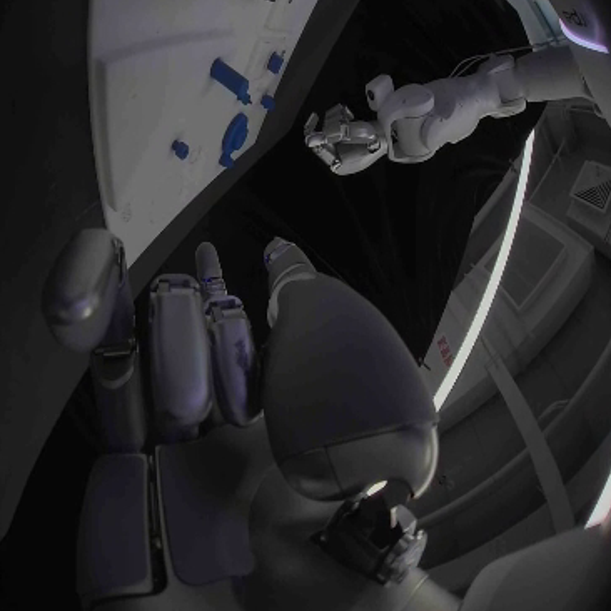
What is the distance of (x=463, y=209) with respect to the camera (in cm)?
98.9

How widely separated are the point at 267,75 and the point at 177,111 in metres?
0.21

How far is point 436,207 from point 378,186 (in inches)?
13.51

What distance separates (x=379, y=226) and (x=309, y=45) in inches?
23.53

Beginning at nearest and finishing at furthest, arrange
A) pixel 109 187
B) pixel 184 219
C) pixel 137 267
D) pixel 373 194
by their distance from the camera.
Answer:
pixel 109 187 < pixel 137 267 < pixel 184 219 < pixel 373 194

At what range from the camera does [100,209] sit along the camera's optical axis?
0.14 metres

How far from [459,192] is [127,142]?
1.28 m

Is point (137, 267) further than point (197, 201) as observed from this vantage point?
No

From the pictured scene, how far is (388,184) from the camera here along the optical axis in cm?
80.5

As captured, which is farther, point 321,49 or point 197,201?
point 321,49

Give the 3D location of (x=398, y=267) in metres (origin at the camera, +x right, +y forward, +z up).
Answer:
(0.407, 0.946, 0.125)

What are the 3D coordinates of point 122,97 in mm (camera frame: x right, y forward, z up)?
(-107, 82, 101)

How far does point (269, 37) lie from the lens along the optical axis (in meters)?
0.20

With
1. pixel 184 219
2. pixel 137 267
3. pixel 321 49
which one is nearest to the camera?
pixel 137 267

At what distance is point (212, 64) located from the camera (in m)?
0.14

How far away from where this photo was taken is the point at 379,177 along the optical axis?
78.5 centimetres

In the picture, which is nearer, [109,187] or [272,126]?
[109,187]

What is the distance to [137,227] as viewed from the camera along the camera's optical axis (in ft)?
0.65

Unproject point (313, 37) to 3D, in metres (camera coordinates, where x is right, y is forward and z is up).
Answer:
(0.036, 0.339, 0.443)

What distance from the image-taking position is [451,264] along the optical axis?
108.0 centimetres

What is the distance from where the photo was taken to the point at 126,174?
12.5cm

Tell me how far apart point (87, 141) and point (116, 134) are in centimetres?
2.8

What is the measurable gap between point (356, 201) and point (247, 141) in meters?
0.51
